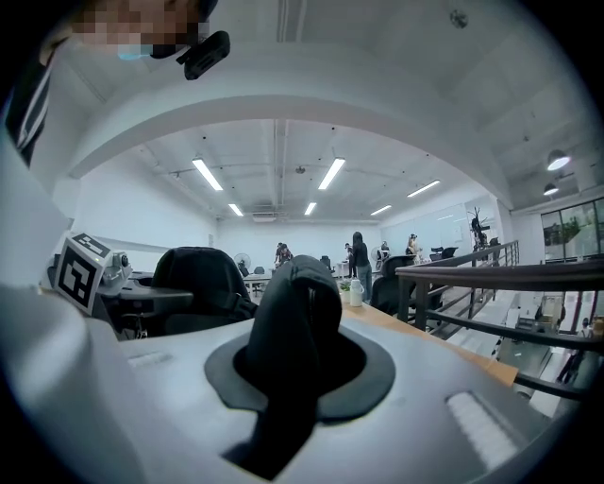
Give the 3D distance separating point x=298, y=144 and point x=419, y=172. No need to be exact.
Answer: 4.2 m
Identify whichever of point x=197, y=175 and point x=419, y=172 lies farther from the camera.
Answer: point x=419, y=172
At what distance from the camera does point x=266, y=192 appear? No need to be exact.
Answer: 4.8 m
